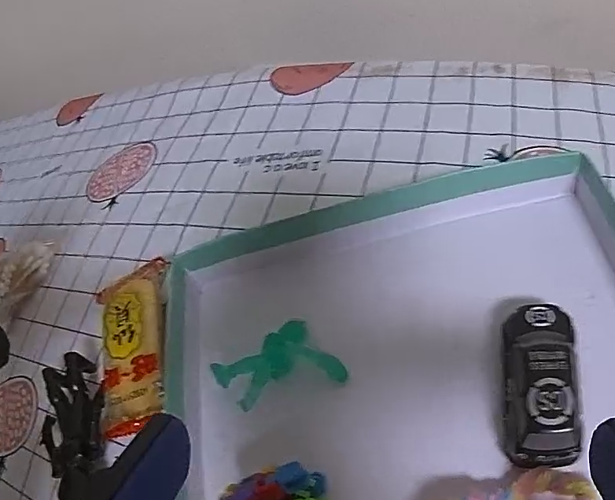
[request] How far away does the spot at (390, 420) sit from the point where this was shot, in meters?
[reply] Depth: 0.203 m.
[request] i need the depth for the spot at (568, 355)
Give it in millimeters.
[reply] 168 mm.
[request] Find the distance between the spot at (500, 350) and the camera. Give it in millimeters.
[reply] The depth is 204 mm.
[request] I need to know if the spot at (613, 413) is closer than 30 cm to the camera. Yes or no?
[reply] yes
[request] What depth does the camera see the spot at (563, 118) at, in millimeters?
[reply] Approximately 274 mm.
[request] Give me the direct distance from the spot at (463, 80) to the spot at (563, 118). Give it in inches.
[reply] Looks like 3.1 in.
